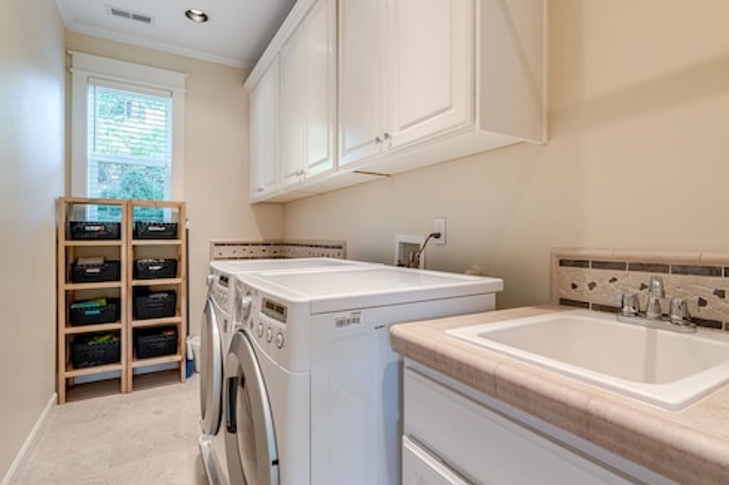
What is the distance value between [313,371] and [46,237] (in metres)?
2.40

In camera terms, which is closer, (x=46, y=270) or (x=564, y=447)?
(x=564, y=447)

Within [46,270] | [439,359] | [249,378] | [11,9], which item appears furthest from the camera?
[46,270]

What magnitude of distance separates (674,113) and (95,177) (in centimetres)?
357

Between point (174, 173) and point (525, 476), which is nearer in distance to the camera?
point (525, 476)

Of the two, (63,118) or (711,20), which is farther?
(63,118)

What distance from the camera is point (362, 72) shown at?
167 cm

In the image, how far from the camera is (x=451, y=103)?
1.20 meters

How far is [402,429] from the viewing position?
42.6 inches

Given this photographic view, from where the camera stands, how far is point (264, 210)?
373 centimetres

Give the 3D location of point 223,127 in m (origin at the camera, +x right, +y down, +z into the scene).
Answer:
(-1.24, -1.03, 3.52)

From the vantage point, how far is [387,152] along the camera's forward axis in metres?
1.52

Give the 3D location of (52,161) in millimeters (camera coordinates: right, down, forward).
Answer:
(-1984, -522, 2584)

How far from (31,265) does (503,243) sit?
242 cm

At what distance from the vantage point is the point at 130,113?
3197mm

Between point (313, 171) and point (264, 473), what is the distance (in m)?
1.57

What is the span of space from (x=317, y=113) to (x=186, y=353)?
2195 mm

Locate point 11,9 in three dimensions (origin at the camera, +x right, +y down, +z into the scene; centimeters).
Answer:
(-160, -106, 184)

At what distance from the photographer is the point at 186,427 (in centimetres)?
237

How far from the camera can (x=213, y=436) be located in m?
1.70

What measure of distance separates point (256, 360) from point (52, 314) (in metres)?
2.29

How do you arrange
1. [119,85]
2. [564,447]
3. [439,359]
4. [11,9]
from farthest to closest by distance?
[119,85] > [11,9] > [439,359] > [564,447]

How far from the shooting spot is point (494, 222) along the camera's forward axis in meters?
1.46
